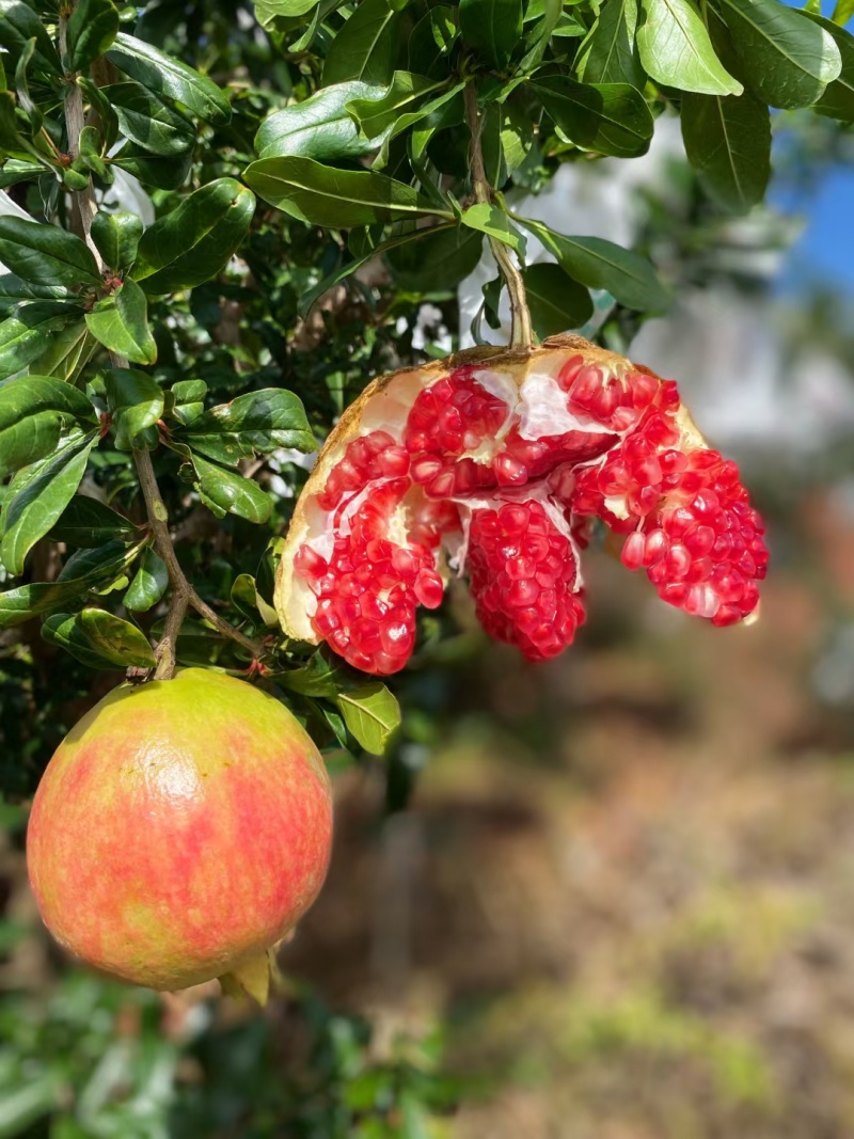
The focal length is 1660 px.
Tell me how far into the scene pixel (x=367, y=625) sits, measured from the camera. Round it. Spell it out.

forty-four centimetres

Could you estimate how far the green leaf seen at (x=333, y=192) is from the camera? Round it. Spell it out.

forty-one centimetres

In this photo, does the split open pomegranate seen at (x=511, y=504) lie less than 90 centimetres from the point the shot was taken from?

yes

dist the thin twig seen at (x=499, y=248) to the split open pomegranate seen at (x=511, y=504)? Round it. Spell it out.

seven centimetres

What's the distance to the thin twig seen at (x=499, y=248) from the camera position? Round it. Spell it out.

forty-three centimetres

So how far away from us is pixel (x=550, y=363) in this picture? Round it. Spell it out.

forty-four centimetres

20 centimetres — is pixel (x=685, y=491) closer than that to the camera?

no

